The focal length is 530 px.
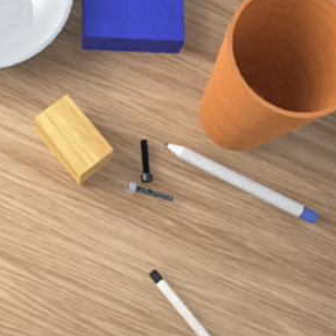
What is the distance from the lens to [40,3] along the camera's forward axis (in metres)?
0.42

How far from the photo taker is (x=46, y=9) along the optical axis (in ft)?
1.38

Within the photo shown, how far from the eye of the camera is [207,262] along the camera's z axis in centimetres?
40.7

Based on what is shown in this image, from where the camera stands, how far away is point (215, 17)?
462 millimetres

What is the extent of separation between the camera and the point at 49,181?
39.9 cm

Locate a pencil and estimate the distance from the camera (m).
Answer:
(189, 316), 0.387 m

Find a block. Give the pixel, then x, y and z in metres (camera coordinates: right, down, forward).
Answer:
(73,138), at (-0.068, -0.021, 0.379)

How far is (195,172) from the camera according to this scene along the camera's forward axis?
424mm

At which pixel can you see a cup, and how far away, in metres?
(281, 66), 0.414 metres

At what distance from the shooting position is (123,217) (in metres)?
0.40

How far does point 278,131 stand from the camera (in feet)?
1.19

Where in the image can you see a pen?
[243, 182]

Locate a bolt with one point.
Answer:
(145,163)
